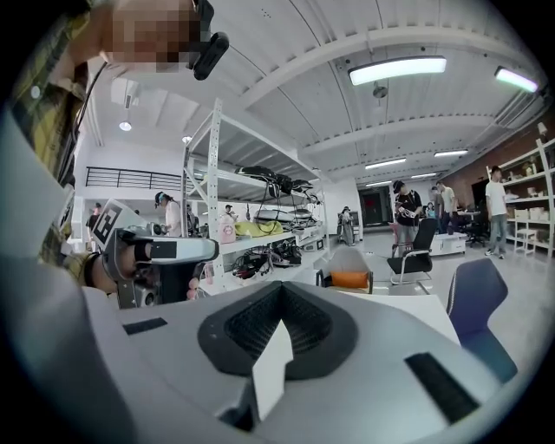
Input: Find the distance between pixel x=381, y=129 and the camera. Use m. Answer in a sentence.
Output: Measured from the camera, pixel x=381, y=129 is 2.02 m away.
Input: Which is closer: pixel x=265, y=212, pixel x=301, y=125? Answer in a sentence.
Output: Between pixel x=265, y=212 and pixel x=301, y=125, the one closer to the camera is pixel x=265, y=212.
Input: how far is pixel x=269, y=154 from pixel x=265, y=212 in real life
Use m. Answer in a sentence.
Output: A straight line from pixel x=265, y=212 to pixel x=269, y=154 would be 0.63 m long.
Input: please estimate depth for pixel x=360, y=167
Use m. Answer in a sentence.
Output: Looking through the camera, pixel x=360, y=167 is about 4.16 m away.
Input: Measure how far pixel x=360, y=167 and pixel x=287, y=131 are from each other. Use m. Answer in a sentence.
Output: Pixel x=360, y=167 and pixel x=287, y=131 sit about 3.23 m from each other.
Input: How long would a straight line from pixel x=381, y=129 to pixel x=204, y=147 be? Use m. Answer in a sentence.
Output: Pixel x=204, y=147 lies at a distance from pixel x=381, y=129 of about 3.15 m.
